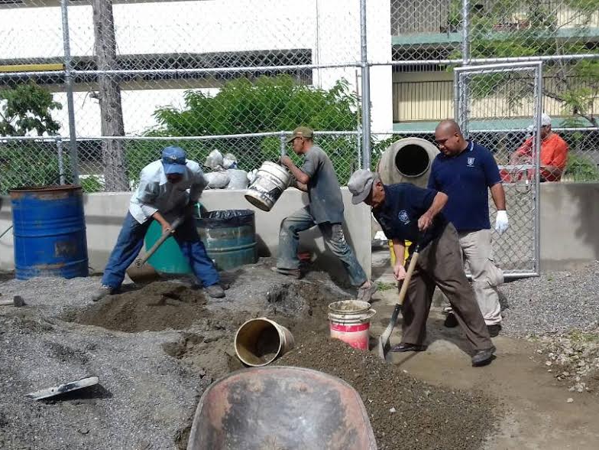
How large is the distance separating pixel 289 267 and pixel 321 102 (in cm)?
339

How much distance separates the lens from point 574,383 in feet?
17.2

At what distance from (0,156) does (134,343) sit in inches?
205

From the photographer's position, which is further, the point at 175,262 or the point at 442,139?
the point at 175,262

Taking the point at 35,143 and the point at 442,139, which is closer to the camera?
the point at 442,139

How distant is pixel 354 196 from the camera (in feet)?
17.0

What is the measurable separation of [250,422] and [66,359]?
1782mm

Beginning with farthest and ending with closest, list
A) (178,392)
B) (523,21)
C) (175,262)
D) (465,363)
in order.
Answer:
(523,21) > (175,262) > (465,363) > (178,392)

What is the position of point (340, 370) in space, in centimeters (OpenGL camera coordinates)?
(27, -96, -469)

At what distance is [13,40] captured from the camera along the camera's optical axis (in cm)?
1710

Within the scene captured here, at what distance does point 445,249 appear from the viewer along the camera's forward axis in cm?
560

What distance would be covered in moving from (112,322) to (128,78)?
479 cm

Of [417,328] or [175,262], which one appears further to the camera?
[175,262]

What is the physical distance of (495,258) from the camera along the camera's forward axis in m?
7.84

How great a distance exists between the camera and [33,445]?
370 cm

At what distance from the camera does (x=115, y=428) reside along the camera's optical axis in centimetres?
409

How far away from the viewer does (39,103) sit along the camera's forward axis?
1290 cm

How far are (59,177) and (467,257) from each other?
524 cm

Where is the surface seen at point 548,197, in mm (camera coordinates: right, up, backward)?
(2802, 305, -7830)

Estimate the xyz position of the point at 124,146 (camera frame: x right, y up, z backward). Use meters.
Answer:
(-2.34, 1.05, -9.54)

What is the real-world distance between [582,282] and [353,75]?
17.0 feet

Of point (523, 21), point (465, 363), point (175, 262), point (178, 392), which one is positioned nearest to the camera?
point (178, 392)

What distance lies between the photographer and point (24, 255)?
7.70 meters
